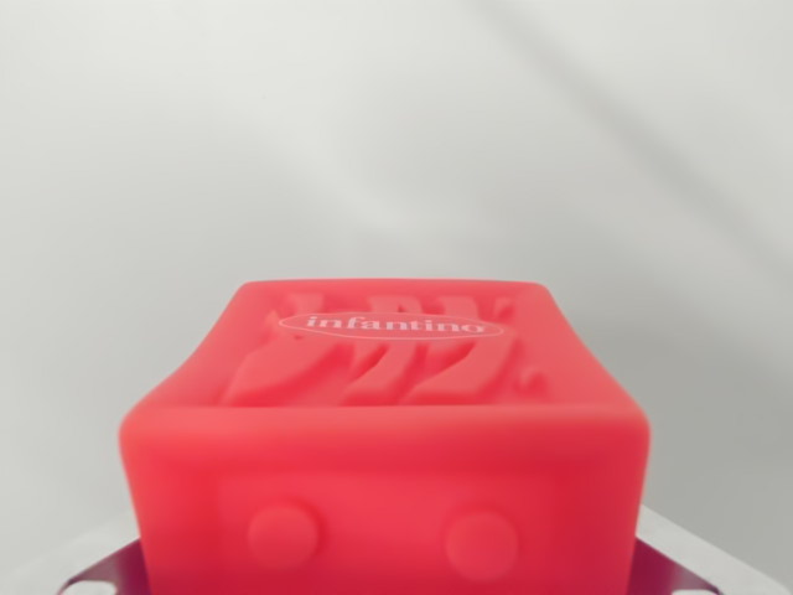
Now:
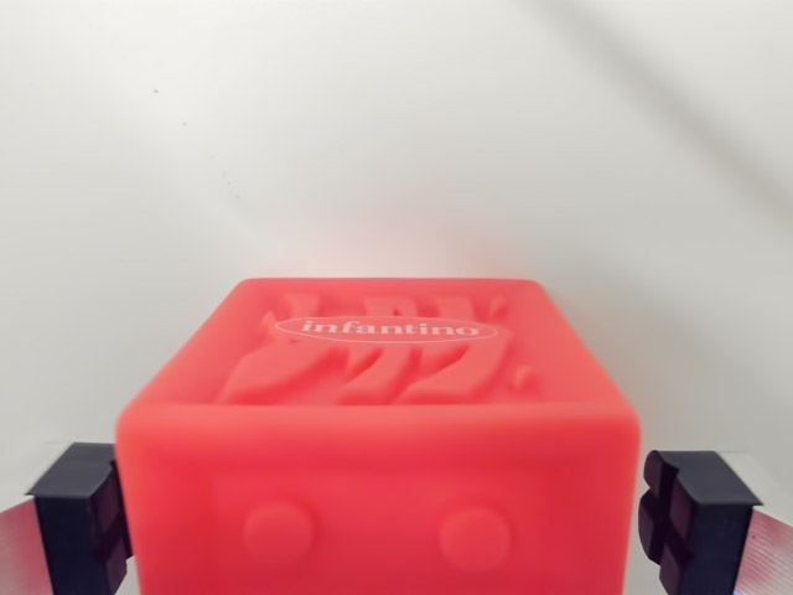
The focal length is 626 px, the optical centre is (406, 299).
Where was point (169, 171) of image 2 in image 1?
[273, 146]
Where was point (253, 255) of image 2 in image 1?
[318, 193]
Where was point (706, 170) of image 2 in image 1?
[571, 145]
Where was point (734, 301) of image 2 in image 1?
[591, 220]
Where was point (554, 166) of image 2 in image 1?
[486, 143]
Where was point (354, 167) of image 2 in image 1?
[376, 143]
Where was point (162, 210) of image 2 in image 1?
[269, 167]
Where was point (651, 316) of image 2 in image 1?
[544, 229]
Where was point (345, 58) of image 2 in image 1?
[371, 83]
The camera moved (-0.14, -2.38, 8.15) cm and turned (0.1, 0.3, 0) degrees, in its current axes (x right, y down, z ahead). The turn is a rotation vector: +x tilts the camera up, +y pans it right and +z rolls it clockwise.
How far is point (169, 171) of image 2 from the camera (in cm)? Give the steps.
In image 1: (273, 146)
Lens distortion: small
With the camera's turn undone = (273, 146) rotated by (-0.1, -0.3, 0) degrees = (270, 147)
Parallax in x = 270 - 169 = 101 px
Pixels from centre = 270 - 406 = -136 px
Depth = (focal length * move right - pixels from centre * move ahead) / parallax = (626 * (-0.14) - (-136) * 8.15) / 101 = (-87.64 - (-1108.4)) / 101 = 1020.76 / 101 = 10.1 cm
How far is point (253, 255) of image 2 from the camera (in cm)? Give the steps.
In image 1: (318, 193)
Lens distortion: small
With the camera's turn undone = (318, 193) rotated by (-0.1, -0.3, 0) degrees = (315, 194)
Parallax in x = 315 - 253 = 62 px
Pixels from centre = 315 - 406 = -91 px
Depth = (focal length * move right - pixels from centre * move ahead) / parallax = (626 * (-0.14) - (-91) * 8.15) / 62 = (-87.64 - (-741.65)) / 62 = 654.01 / 62 = 10.5 cm
